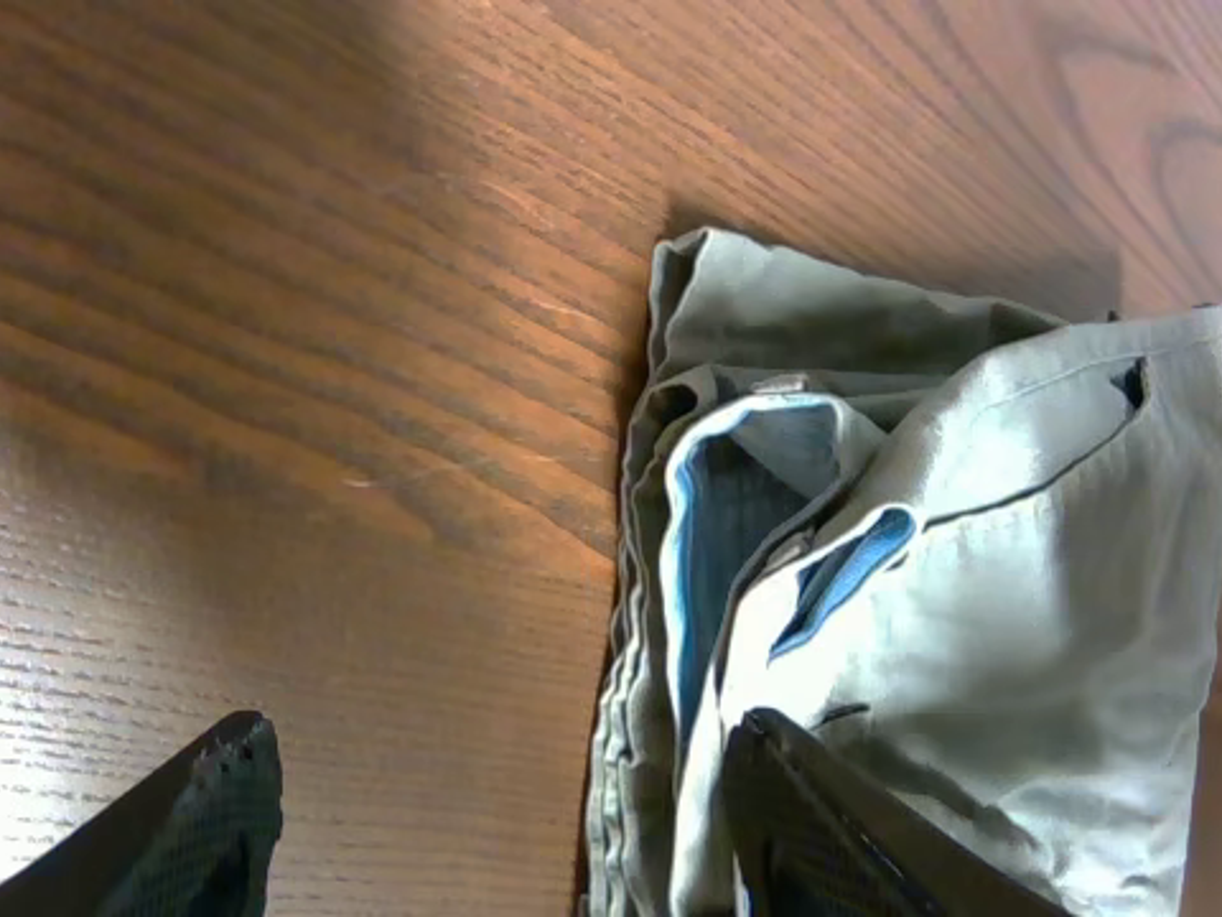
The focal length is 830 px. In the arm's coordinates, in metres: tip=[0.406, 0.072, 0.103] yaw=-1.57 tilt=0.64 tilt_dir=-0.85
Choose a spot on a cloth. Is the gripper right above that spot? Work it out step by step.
Cloth: at (925, 492)
Going straight down, the gripper lands at: (265, 582)
Offset right in the image ≈ 0.142 m
Offset up in the image ≈ 0.022 m
Image right, in the arm's axes = (cos(yaw), sin(yaw)) = (cos(-1.57), sin(-1.57)) = (0.001, -1.000)
Image up, in the arm's axes = (-sin(yaw), cos(yaw)) = (1.000, 0.001)
Move = offset right × image right + offset up × image up = 0.142 × (0.001, -1.000) + 0.022 × (1.000, 0.001) = (0.022, -0.142) m
Target = tip + move = (0.406, 0.072) + (0.022, -0.142) = (0.428, -0.070) m
Length of the move = √(0.022² + (-0.142)²) = 0.144 m
Lined up (within 0.02 m)? 0.144 ≥ 0.02, so no
